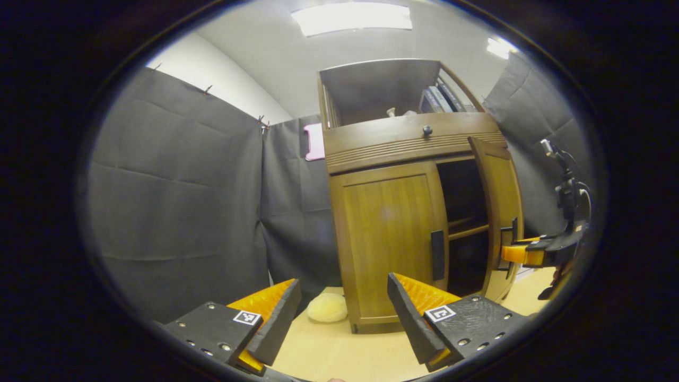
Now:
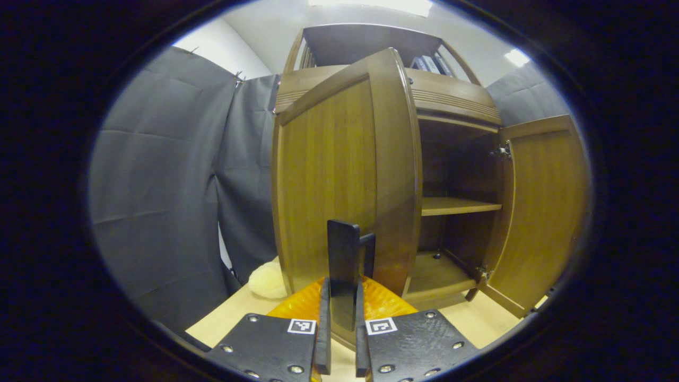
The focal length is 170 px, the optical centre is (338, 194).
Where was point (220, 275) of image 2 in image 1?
hidden
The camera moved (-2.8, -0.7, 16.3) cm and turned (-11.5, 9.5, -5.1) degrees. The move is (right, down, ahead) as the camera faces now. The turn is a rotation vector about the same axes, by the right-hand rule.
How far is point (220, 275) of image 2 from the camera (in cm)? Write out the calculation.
In image 1: hidden, so can't triangulate
Depth by eye ~ 72.1 cm
